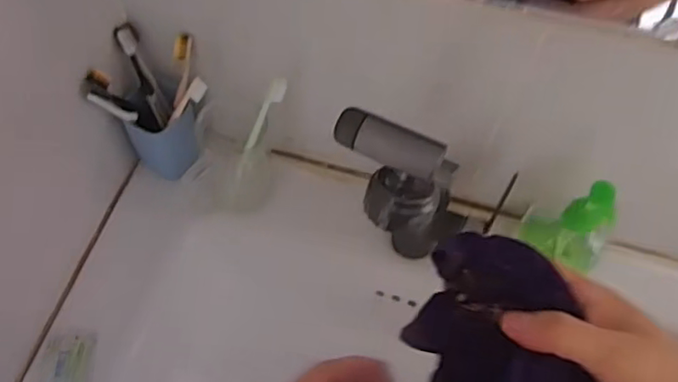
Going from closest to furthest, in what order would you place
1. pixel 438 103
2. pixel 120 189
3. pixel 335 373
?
pixel 335 373 < pixel 438 103 < pixel 120 189

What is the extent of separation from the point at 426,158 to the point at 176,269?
38.7 cm

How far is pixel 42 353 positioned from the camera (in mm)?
602

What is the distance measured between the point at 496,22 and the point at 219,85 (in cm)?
29.7

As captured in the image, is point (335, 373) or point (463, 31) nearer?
point (335, 373)

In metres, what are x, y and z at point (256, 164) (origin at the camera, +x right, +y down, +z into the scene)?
(-0.095, -0.028, 0.653)

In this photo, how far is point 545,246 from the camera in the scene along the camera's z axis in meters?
0.645

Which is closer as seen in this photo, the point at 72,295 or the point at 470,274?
the point at 470,274

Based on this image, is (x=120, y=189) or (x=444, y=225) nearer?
(x=444, y=225)

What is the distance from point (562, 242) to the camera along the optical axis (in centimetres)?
64.5

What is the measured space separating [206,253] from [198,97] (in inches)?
7.09

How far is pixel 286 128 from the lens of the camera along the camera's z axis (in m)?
0.732

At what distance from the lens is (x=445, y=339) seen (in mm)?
372

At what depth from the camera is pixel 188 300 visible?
0.657m

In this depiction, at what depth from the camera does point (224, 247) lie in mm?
680

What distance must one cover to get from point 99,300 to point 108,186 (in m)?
0.135

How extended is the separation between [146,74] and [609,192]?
1.582 feet

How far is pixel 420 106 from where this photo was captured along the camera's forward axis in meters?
0.637

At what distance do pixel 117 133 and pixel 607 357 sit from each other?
55.0 cm

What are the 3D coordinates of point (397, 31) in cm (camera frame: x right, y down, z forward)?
(5.1, -15.2, 60.7)

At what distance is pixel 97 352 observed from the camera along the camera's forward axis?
2.017ft

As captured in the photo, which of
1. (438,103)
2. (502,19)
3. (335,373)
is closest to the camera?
(335,373)

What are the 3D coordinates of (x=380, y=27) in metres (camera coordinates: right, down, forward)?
(0.035, -0.157, 0.612)
